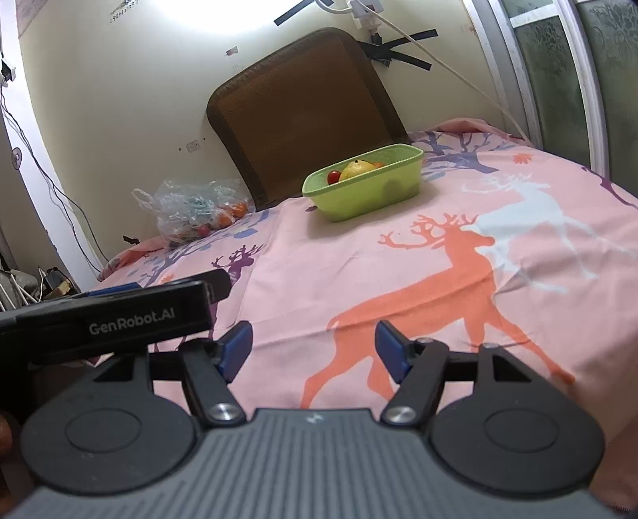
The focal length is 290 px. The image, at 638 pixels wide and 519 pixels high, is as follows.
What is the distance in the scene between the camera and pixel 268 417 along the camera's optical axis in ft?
0.18

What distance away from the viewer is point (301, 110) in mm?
593

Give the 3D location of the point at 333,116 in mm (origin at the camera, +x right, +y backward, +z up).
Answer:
(33, -593, 311)

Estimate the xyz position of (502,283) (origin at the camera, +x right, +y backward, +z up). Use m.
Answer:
(0.135, -0.189, -0.018)

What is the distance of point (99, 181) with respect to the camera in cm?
72.9

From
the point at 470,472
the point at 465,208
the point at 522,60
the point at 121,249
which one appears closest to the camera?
the point at 470,472

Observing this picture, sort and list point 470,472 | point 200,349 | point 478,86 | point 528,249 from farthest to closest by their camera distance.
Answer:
point 478,86 > point 528,249 > point 200,349 > point 470,472

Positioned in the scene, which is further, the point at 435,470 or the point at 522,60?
the point at 522,60

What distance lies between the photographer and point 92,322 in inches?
2.95

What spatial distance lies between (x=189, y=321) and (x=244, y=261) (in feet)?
0.98

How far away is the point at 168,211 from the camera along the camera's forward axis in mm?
654

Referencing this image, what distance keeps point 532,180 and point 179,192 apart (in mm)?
751

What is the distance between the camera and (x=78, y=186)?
2.428 ft

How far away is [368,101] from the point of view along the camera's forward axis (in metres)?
0.57

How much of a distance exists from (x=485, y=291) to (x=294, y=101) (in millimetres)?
566

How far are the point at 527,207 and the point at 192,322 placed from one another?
303 millimetres

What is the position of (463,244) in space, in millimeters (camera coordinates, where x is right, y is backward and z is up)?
(131, -246, 13)

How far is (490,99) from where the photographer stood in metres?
0.54

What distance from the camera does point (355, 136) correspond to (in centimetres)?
61.0

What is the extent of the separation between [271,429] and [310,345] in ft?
0.56

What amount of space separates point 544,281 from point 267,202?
62.7 cm

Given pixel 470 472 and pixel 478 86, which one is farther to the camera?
pixel 478 86

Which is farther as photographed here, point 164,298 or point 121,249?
point 121,249
